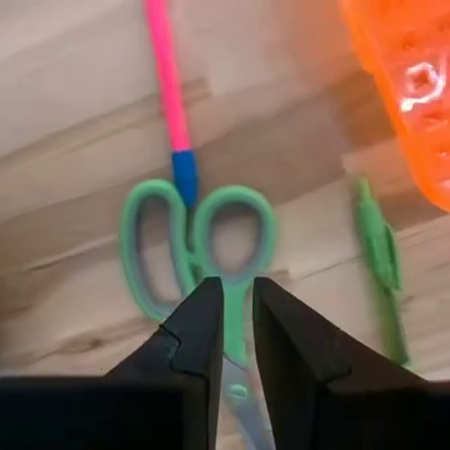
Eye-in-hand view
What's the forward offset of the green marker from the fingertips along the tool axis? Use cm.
About 8.6 cm, forward only.
